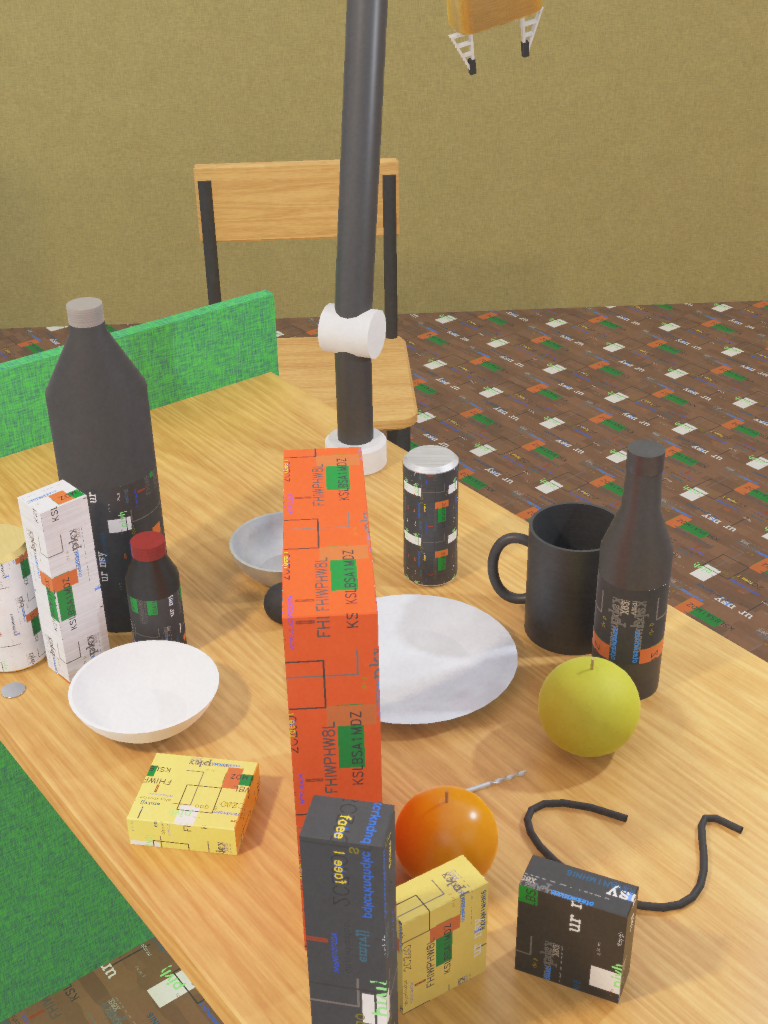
How far into the scene is the coin at column 13, row 690, counting from the camera? Answer in a sentence.
The scene depth at the coin at column 13, row 690 is 1.152 m.
How far from the camera would you say the mug at column 558, row 574 is? Answer in a sentence.
The range from the camera to the mug at column 558, row 574 is 1.147 m.
Estimate depth: the bottle at column 154, row 591. Answer in a sentence.
Relative to the camera, the bottle at column 154, row 591 sits at a depth of 1.142 m.
Distance of the mug at column 558, row 574 relative to the coin at column 13, row 690? Answer in a sentence.
The distance of the coin at column 13, row 690 from the mug at column 558, row 574 is about 0.491 m.
